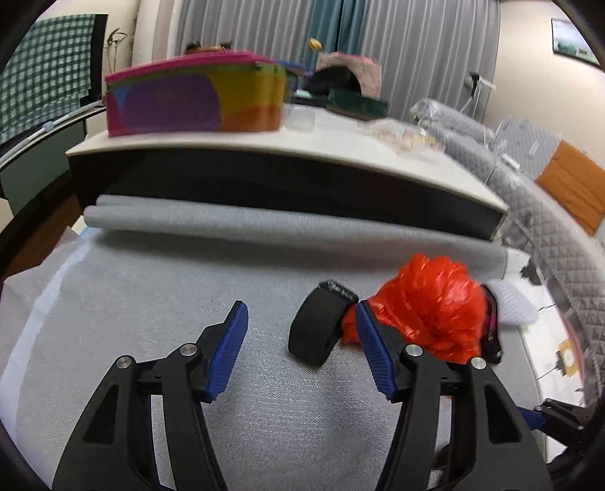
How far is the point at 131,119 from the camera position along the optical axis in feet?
0.623

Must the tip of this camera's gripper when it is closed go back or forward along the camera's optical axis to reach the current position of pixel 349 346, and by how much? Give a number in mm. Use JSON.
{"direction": "forward", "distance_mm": 34}

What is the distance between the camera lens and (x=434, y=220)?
0.720ft

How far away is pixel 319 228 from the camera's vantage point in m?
0.198

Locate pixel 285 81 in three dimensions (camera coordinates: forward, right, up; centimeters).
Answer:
(20.6, -1.9, 18.0)

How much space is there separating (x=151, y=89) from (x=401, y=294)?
0.307m

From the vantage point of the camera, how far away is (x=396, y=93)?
1.578 meters

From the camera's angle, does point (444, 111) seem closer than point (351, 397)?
No

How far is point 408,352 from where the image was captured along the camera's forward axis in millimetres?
74

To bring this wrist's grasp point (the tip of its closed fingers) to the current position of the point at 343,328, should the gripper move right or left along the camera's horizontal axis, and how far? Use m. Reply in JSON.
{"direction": "right", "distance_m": 0.028}

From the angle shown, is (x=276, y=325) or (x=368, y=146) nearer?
(x=276, y=325)

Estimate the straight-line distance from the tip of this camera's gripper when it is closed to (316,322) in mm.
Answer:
16

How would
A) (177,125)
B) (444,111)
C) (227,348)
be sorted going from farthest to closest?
(444,111) > (177,125) > (227,348)

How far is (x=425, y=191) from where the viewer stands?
20.3 centimetres

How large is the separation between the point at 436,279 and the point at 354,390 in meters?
0.094

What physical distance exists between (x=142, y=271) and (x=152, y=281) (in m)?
0.019

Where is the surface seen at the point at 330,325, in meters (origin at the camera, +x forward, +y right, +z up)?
(0.135, 0.016, -0.048)

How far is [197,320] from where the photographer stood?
16.0cm

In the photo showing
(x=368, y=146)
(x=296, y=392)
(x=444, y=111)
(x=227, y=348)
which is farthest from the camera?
(x=444, y=111)

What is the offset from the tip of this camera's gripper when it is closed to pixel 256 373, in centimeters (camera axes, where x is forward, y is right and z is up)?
(0.8, -3.1, -5.1)

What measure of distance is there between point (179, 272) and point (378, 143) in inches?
10.64

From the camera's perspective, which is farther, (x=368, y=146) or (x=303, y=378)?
(x=368, y=146)

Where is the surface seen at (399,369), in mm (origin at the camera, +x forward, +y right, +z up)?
(70, 35, -44)

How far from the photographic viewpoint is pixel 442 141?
1.081 m

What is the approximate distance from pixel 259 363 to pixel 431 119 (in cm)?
168.0

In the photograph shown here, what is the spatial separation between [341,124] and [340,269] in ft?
0.799

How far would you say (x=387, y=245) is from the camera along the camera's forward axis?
20.8 cm
